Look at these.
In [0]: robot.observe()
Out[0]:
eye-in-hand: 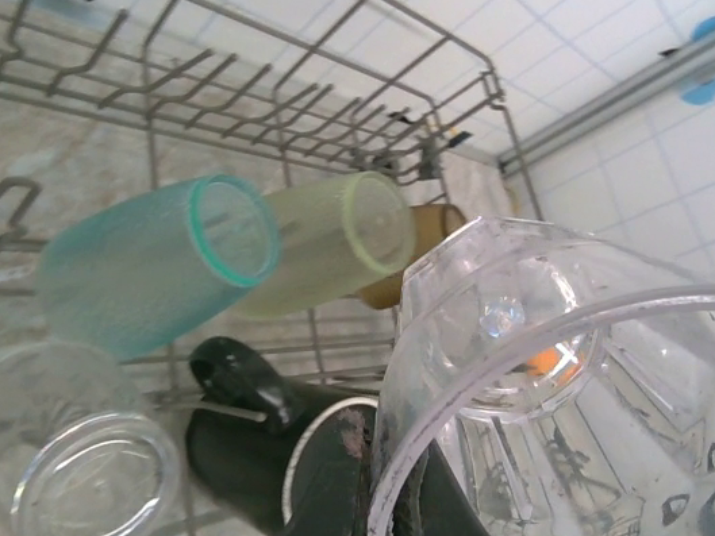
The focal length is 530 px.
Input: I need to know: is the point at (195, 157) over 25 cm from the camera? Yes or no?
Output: yes
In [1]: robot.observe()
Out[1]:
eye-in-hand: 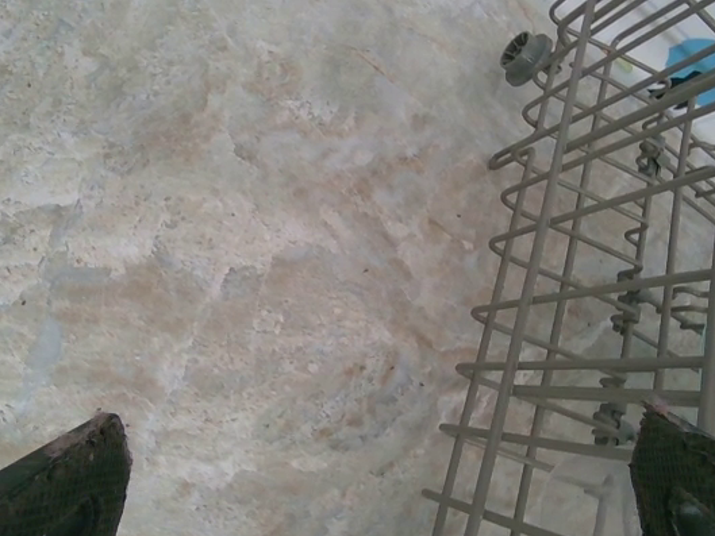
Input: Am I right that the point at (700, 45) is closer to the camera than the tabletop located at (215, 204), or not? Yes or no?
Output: no
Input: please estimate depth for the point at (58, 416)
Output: 20.9 cm
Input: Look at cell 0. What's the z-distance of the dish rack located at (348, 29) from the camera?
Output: 51.2 cm
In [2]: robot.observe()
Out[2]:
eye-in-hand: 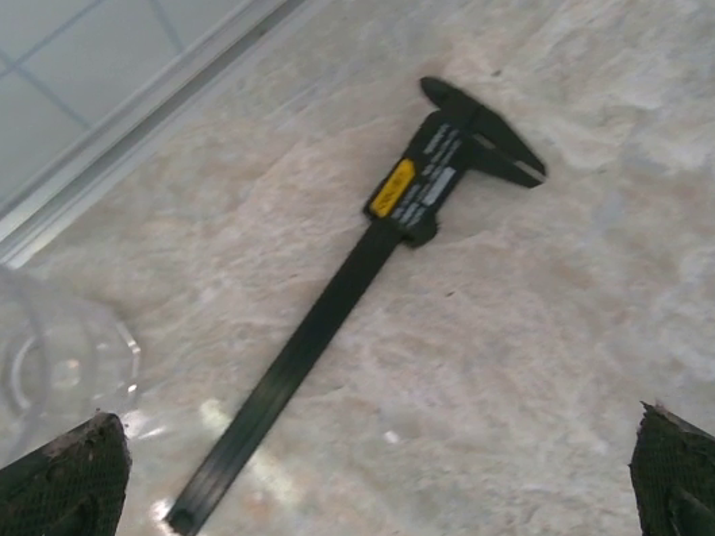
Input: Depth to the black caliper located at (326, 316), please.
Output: 24.1 cm
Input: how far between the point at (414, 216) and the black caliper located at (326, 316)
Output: 6.0 cm
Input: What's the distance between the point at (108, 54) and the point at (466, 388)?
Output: 23.9 cm
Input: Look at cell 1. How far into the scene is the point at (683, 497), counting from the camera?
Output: 8.0 cm
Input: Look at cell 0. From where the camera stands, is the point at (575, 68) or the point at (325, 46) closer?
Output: the point at (325, 46)
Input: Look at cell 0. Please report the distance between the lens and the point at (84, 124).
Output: 36.6 cm
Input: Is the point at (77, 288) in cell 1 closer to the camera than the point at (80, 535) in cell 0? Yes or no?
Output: no
